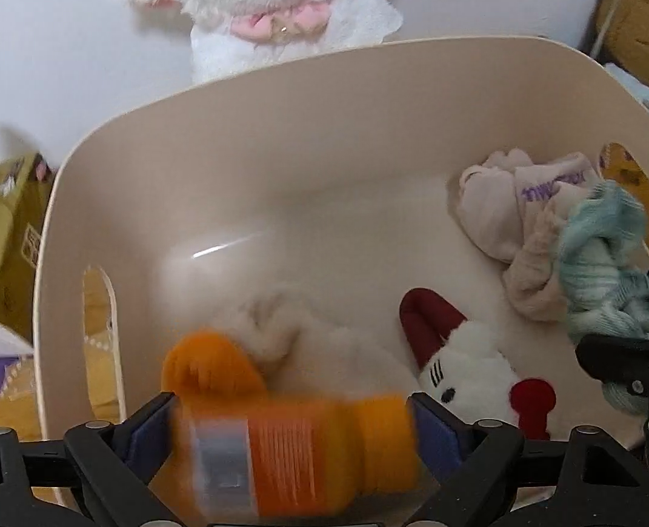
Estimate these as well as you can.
(1) What's the distance to the beige bin located at <357, 78> from the camera position?
A: 0.960 m
B: 2.005 m
C: 0.220 m
D: 0.460 m
Solution: C
(2) How far from the beige bin located at <357, 78> is the orange plush located at <211, 369>?
A: 0.261 m
B: 0.160 m
Solution: B
(3) camera to the orange plush located at <211, 369> distance pls
A: 0.152 m
B: 0.081 m
Solution: A
(4) Order point <375, 232> and point <274, 508> by distance to the camera: which is closest?
A: point <274, 508>
B: point <375, 232>
Solution: A
(5) what depth is point <491, 183> at
A: 0.075 m
B: 0.164 m
C: 0.111 m
D: 0.244 m
Solution: D
(6) Give the depth of point <331, 203> relative to the camera.
A: 0.141 m
B: 0.287 m
Solution: B
(7) Could you check which is nearer to the camera, point <126, 37> or point <271, 117>?
A: point <126, 37>
B: point <271, 117>
Solution: B
